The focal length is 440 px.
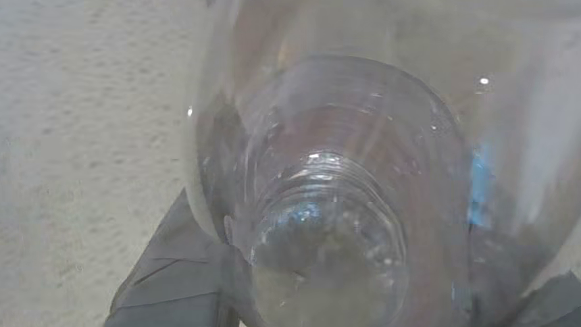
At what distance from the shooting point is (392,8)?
8.66 inches

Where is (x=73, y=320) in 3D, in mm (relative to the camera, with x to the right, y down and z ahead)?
(-103, 75, 208)

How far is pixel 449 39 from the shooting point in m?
0.215

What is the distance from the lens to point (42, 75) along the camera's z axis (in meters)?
0.235

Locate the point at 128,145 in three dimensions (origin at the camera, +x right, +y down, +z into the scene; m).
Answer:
(-0.082, -0.009, 0.222)

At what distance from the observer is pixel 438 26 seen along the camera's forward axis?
0.711 feet

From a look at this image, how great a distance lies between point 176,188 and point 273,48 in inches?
3.35

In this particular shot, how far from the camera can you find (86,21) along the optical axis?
0.239 meters

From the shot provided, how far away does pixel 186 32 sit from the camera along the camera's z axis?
23.2 centimetres

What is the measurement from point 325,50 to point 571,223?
141mm

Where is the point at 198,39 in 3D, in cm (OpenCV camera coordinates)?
(-4.8, -6.4, 22.8)

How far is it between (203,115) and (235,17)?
5.3 centimetres

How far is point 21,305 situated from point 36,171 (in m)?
0.066

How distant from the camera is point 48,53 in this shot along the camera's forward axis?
0.777ft

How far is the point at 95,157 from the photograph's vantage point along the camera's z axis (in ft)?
0.731

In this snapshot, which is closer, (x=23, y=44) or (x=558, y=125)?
(x=558, y=125)

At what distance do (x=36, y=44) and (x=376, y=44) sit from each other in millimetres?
182

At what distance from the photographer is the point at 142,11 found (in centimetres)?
23.7

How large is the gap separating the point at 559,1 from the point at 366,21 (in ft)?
0.312
